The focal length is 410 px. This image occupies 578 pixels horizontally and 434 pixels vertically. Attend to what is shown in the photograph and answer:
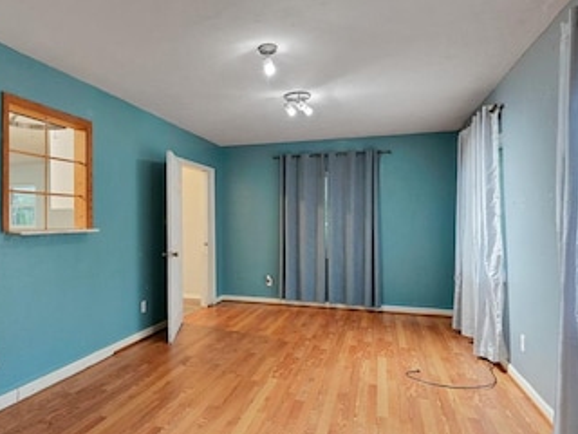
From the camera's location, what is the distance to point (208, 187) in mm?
5708

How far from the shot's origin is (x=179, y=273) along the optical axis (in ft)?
14.2

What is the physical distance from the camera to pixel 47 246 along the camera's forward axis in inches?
108

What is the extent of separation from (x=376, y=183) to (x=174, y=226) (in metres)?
2.89

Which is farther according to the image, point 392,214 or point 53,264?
point 392,214

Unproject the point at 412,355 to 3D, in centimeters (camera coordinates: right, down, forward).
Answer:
(103, 125, 400)

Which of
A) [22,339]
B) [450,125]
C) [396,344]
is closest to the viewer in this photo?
[22,339]

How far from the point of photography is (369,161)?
5.81 meters

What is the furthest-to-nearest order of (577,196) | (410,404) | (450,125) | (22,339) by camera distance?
1. (450,125)
2. (410,404)
3. (22,339)
4. (577,196)

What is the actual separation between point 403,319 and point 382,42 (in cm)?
364

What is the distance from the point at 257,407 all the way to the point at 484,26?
106 inches

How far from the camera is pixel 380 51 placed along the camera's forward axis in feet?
9.69

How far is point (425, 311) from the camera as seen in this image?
5.82 metres

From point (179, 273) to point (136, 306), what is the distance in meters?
0.60

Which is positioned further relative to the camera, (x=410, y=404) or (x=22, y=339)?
(x=410, y=404)

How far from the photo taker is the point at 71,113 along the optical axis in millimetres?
2976

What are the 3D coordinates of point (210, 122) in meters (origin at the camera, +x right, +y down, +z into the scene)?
(-0.96, -1.09, 4.68)

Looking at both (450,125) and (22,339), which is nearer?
(22,339)

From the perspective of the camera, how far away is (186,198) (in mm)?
6519

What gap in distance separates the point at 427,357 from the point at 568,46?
271cm

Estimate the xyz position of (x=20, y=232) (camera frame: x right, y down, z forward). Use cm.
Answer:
(-181, 11, 245)

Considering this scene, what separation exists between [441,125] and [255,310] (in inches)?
128

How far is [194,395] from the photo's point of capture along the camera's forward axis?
2.77 m
